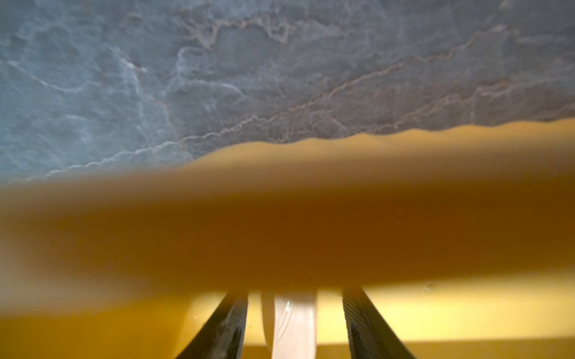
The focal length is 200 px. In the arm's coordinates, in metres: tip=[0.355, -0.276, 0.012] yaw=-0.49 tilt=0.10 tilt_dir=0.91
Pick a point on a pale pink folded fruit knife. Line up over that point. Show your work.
Pale pink folded fruit knife: pixel (293, 326)
Spot straight below the gripper: (291, 291)
Gap right in the picture: about 0.001 m
Gap up in the picture: about -0.012 m
Picture right, in the arm's axes = (cos(yaw), sin(yaw)) = (cos(-0.49), sin(-0.49)) = (0.882, -0.471)
Picture up, in the arm's axes = (-sin(yaw), cos(yaw)) = (0.471, 0.882)
Move = gap right * picture right + gap up * picture up = 0.001 * (0.882, -0.471) + (-0.012) * (0.471, 0.882) = (-0.005, -0.011) m
Goal = tip + move = (0.355, -0.276) + (-0.005, -0.011) = (0.350, -0.287) m
Distance to move = sqrt((-0.005)^2 + (-0.011)^2) = 0.012 m
Lined up already (within 0.02 m)? 0.012 < 0.02, so yes
